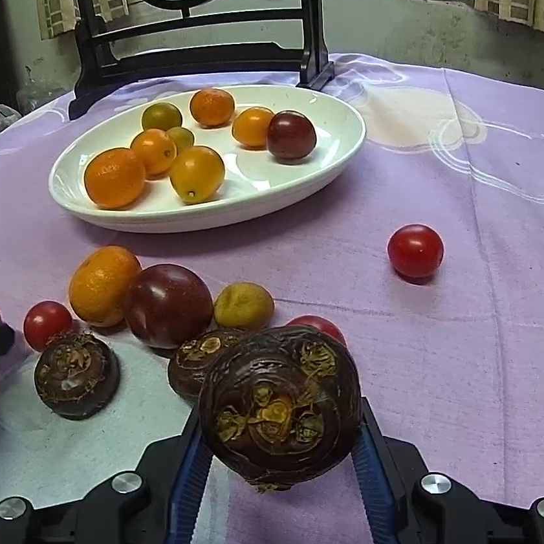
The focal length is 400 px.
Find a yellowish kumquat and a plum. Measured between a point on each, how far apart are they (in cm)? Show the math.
Yellowish kumquat: pixel (244, 305), depth: about 17.8 cm
Plum: pixel (169, 305), depth: about 16.6 cm
Difference in the image plane: about 3.1 cm
Depth difference = 17.8 - 16.6 = 1.2 cm
Straight-line distance = sqrt(difference in the image plane^2 + depth difference^2) = sqrt(3.1^2 + 1.2^2) = 3.3 cm
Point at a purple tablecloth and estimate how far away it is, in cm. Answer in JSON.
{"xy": [540, 352], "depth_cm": 16.8}
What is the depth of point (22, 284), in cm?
23.0
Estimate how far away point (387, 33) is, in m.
0.84
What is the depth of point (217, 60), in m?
0.45
